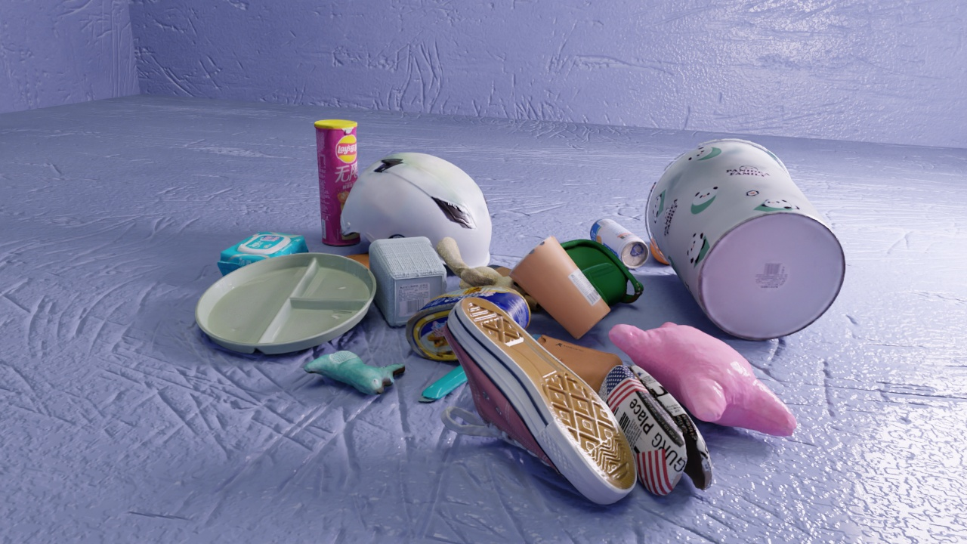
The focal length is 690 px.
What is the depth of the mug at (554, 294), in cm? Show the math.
Opposite edges: (527, 253), (592, 327)
Real span ≈ 12.7 cm
Span in the image = sqrt((592 - 527)^2 + (327 - 253)^2) = 98 px
Distance = focal length * real span / span in the image = 690 * 12.7 / 98 = 89.4 cm
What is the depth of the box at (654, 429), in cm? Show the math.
Opposite edges: (616, 365), (673, 488)
Real span ≈ 12.8 cm
Span in the image = sqrt((673 - 616)^2 + (488 - 365)^2) = 136 px
Distance = focal length * real span / span in the image = 690 * 12.8 / 136 = 64.9 cm
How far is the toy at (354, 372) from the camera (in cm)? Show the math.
Opposite edges: (307, 363), (392, 383)
Real span ≈ 9.7 cm
Span in the image = sqrt((392 - 307)^2 + (383 - 363)^2) = 87 px
Distance = focal length * real span / span in the image = 690 * 9.7 / 87 = 76.9 cm
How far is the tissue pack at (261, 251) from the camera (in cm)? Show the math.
Opposite edges: (217, 264), (305, 239)
Real span ≈ 14.1 cm
Span in the image = sqrt((305 - 217)^2 + (264 - 239)^2) = 91 px
Distance = focal length * real span / span in the image = 690 * 14.1 / 91 = 106.9 cm
